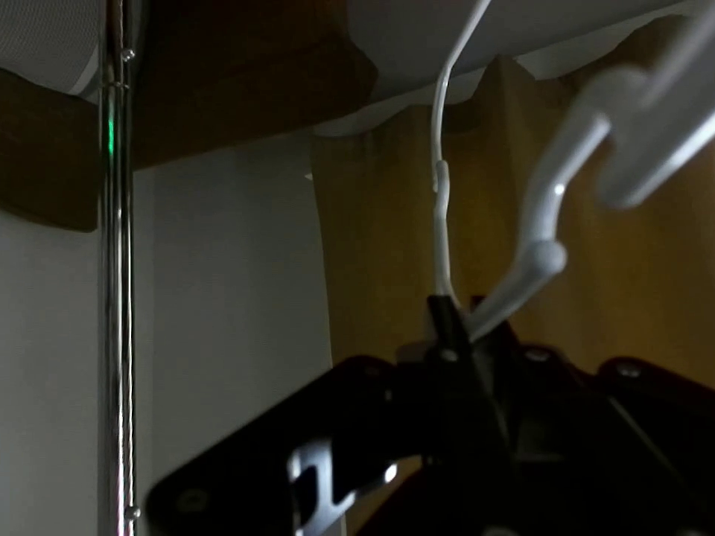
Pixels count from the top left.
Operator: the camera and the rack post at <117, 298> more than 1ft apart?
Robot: yes
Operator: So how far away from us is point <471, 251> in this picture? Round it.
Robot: 4ft
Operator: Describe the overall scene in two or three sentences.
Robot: A dark gripper comes in from the bottom of a dim view, with white bent rod-like pieces at its tip. A shiny chrome pole runs down the left side in front of a pale grey surface. Brown, curtain-like material hangs behind the gripper on the right, and there is a darker brown area at the top.
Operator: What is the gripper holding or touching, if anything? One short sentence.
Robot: It seems to be holding a white bent rod or wire-like object, possibly a hanger.
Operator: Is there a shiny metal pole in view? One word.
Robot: Yes
